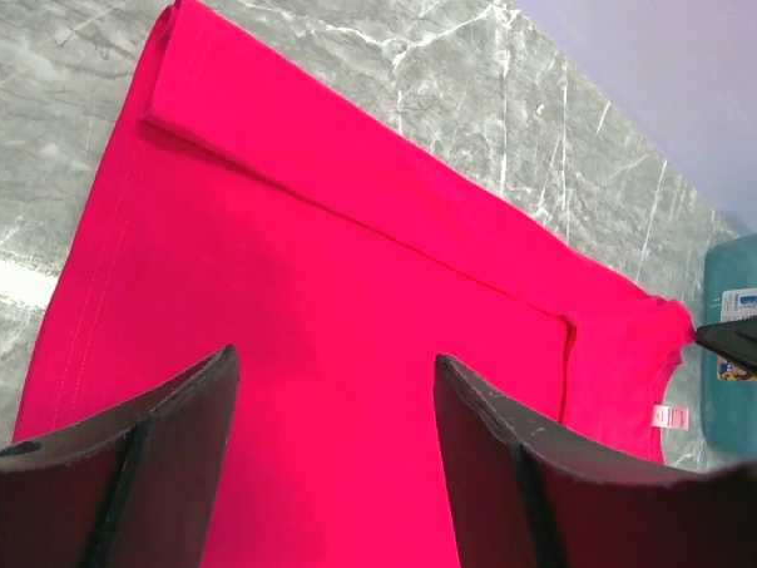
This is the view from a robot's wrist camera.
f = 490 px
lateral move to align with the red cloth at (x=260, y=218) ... 2.2 inches left
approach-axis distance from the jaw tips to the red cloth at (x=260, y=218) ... 6.3 inches
